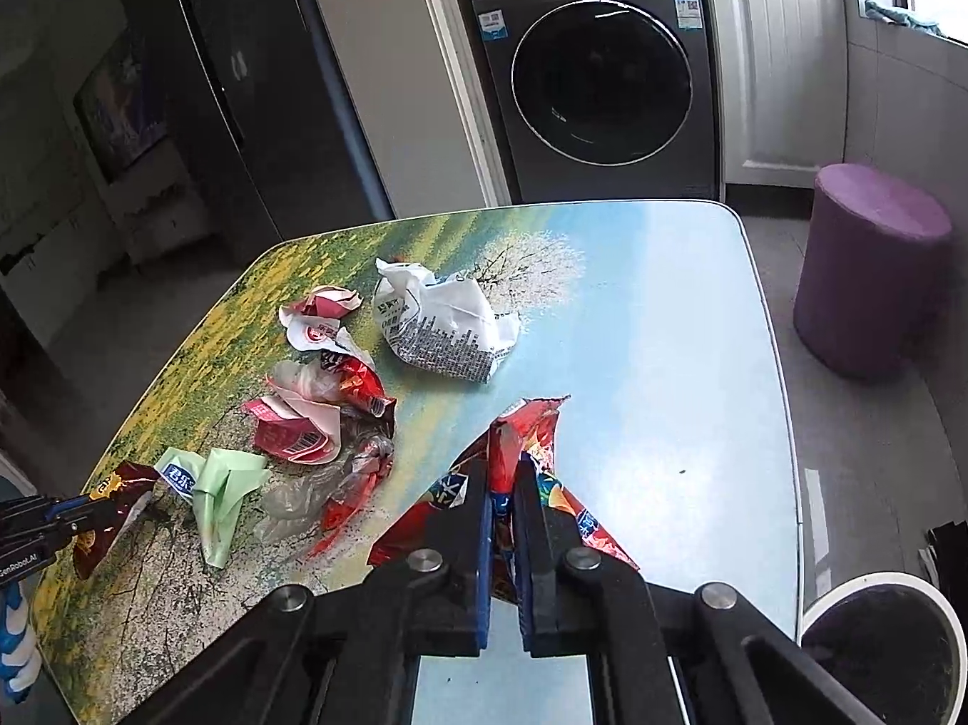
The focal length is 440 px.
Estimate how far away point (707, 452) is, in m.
0.198
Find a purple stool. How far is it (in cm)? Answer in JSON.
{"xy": [871, 265], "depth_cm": 53.3}
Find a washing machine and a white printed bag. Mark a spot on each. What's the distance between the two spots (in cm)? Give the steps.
Washing machine: at (600, 80), depth: about 95.2 cm
White printed bag: at (446, 329), depth: about 26.5 cm
Difference in the image plane: about 77.3 cm
Depth difference = 95.2 - 26.5 = 68.7 cm
Straight-line distance = sqrt(difference in the image plane^2 + depth difference^2) = sqrt(77.3^2 + 68.7^2) = 103.4 cm
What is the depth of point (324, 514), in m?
0.204
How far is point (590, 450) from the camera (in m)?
0.218
